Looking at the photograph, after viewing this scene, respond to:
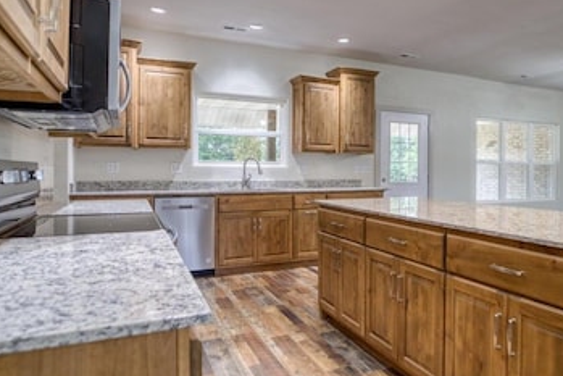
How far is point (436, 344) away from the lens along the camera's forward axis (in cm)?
188

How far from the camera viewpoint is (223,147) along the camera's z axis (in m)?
5.06

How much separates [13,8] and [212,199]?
359cm

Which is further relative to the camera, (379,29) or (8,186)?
(379,29)

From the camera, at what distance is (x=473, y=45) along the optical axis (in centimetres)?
468

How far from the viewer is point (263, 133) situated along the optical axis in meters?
5.16

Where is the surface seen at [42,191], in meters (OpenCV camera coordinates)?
(-1.56, 0.01, 2.95)

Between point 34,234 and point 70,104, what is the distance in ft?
1.60

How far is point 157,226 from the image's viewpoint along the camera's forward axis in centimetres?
184

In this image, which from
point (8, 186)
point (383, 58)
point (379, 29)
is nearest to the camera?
point (8, 186)

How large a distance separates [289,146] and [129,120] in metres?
1.88

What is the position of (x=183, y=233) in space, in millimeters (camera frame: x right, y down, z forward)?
(-946, 437, 4282)

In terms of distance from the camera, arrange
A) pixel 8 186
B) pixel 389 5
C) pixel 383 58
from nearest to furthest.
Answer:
pixel 8 186 → pixel 389 5 → pixel 383 58

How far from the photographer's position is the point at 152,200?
4.20 meters

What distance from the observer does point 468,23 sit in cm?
393

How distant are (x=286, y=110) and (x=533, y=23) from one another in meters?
2.91

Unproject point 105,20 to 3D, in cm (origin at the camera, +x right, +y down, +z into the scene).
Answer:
(-58, -57, 144)

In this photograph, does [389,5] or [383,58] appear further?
[383,58]

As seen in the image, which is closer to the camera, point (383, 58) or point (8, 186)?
point (8, 186)

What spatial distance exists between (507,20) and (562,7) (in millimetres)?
492

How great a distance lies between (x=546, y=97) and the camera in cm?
697

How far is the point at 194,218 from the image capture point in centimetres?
431

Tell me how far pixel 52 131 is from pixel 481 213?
8.57ft
